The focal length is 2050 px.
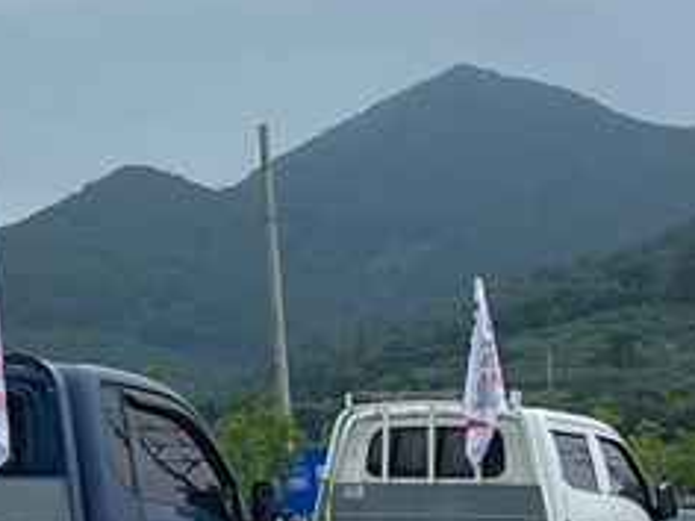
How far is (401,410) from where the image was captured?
16.3 metres

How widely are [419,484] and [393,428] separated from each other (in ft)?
1.83

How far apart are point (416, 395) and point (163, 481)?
6800 mm

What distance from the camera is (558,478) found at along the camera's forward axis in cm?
1554

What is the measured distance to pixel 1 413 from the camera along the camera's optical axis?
931 centimetres

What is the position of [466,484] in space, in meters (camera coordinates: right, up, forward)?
(0.91, -1.72, 15.73)

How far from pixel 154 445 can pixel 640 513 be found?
25.4 ft

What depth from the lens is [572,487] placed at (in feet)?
51.7

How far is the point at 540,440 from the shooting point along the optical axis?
51.3 feet

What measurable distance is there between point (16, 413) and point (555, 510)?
6626mm

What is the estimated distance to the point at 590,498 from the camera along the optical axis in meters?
15.9

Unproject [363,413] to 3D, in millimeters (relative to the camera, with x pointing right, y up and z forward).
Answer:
(129, -1228, 16458)

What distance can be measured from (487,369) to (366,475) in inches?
50.9

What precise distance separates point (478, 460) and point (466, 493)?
278 mm

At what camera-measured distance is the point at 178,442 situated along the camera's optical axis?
10281 mm

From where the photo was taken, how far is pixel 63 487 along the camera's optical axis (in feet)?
30.4

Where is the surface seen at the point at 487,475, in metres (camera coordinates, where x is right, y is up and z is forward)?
(1.07, -1.65, 15.70)

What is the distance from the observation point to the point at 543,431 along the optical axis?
15692 millimetres
